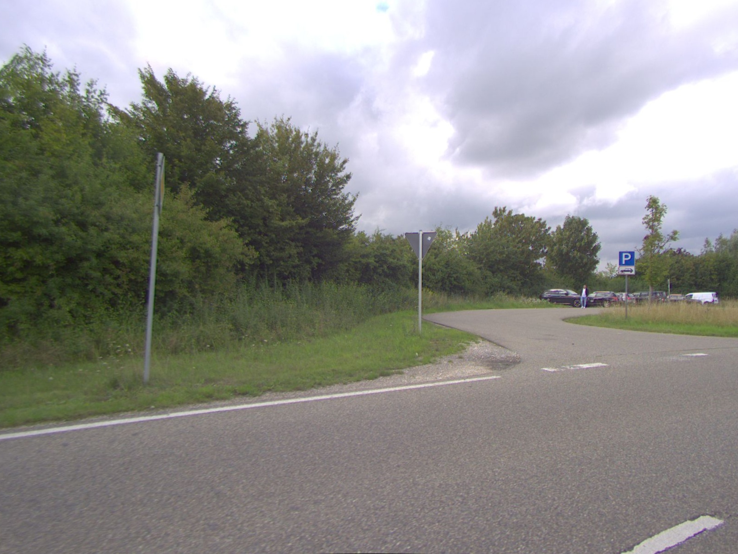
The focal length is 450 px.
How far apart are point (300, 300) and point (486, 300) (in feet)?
67.8

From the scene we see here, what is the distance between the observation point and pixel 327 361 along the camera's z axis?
810 cm

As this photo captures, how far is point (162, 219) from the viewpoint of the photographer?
1117 centimetres

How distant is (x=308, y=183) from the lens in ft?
64.7

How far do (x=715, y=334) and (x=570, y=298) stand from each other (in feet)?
91.1

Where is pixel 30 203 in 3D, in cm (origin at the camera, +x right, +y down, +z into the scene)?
(-609, -126, 826)

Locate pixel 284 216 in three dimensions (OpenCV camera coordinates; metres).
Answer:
(-3.28, -2.25, 17.76)

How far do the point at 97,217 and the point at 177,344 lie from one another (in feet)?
9.60

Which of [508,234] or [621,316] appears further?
[508,234]

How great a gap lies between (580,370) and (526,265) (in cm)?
4423

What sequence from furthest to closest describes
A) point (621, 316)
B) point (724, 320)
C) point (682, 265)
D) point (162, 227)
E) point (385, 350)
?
point (682, 265) > point (621, 316) > point (724, 320) > point (162, 227) > point (385, 350)

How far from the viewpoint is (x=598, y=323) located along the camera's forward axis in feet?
55.0

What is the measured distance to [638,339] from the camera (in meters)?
11.2

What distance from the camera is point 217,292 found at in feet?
47.5

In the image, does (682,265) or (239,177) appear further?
(682,265)

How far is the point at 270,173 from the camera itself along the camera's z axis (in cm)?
1756

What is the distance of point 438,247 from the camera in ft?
114

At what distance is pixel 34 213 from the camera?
26.7ft

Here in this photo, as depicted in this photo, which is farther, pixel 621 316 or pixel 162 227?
pixel 621 316

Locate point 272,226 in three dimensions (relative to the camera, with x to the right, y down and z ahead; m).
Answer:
(-3.60, -1.81, 17.03)

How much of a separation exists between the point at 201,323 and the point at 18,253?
355 centimetres

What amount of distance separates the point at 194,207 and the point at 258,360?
644 cm

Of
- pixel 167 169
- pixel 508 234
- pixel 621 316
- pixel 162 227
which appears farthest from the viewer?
pixel 508 234
